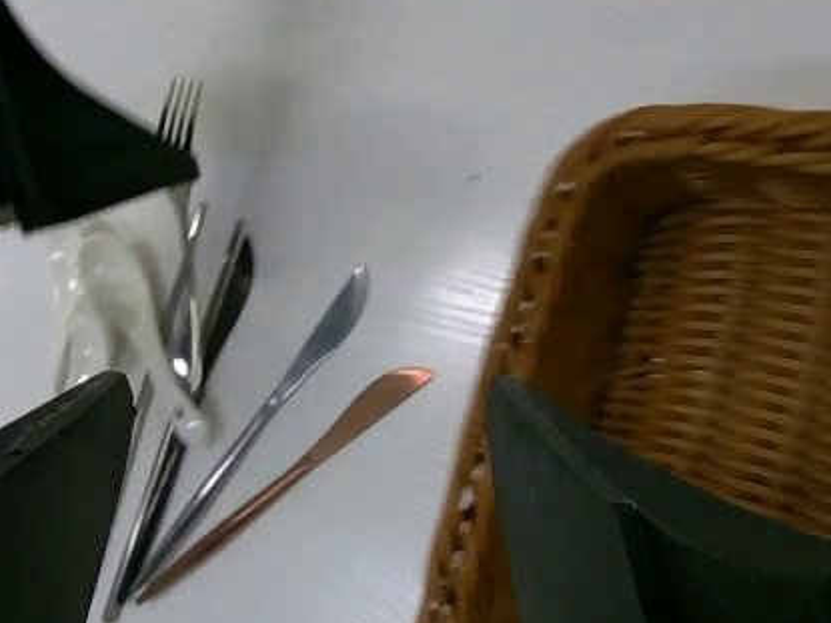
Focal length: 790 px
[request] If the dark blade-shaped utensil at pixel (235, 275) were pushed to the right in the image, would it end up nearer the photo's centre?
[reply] yes
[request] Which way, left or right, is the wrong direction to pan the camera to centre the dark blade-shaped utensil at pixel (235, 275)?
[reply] right
